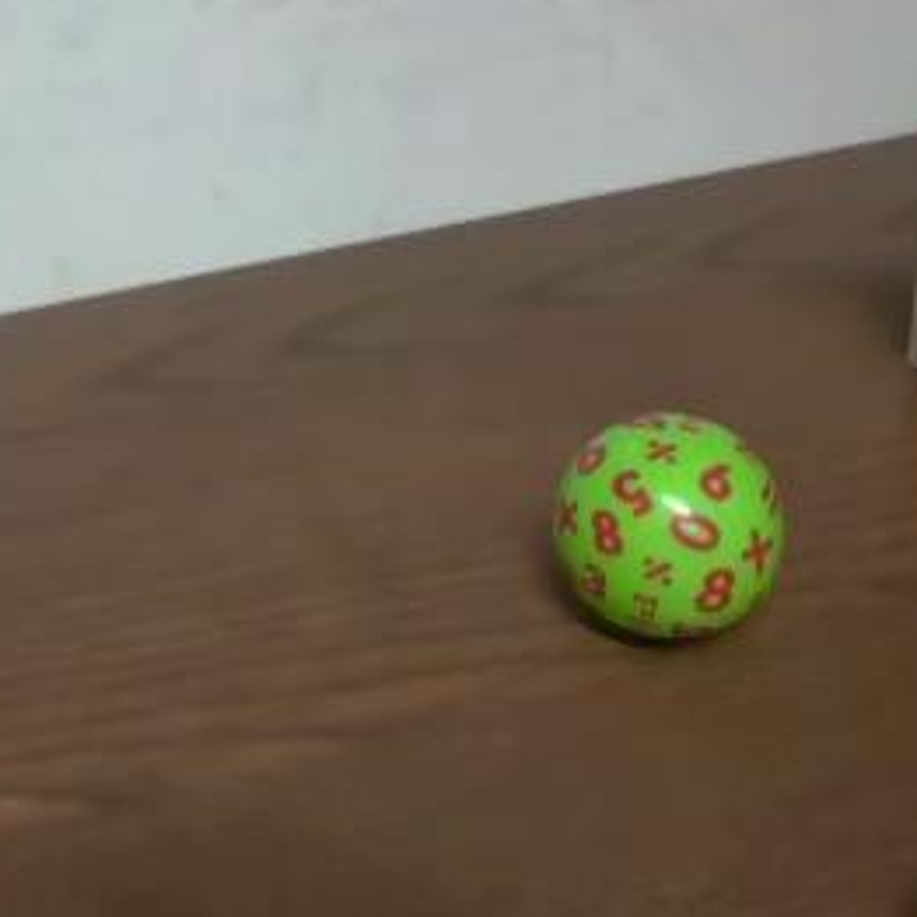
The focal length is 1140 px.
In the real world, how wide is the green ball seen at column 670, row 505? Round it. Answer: ~6cm.
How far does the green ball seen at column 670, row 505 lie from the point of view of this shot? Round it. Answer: ~31cm.
